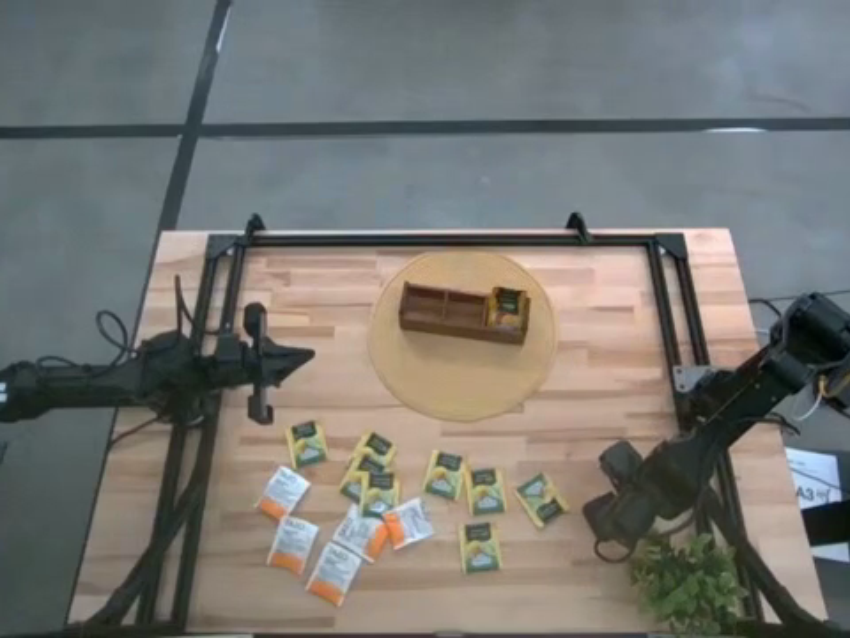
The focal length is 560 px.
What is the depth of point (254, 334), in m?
0.87
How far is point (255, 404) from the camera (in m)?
0.81
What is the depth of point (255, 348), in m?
0.86
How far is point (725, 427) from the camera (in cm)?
69.7
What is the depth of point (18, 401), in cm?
84.8
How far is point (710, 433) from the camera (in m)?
0.71
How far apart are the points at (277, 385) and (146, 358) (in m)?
0.19
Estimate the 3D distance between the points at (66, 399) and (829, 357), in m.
1.08
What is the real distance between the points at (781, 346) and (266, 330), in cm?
72.7
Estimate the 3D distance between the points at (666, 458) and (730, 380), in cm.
20.8
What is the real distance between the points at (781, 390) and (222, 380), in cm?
74.7
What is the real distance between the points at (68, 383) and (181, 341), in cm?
21.1
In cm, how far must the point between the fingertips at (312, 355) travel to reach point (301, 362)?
1.9
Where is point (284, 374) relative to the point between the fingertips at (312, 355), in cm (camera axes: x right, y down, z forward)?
-4.5, 3.1, 0.7
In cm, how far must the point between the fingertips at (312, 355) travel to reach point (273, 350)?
5.8
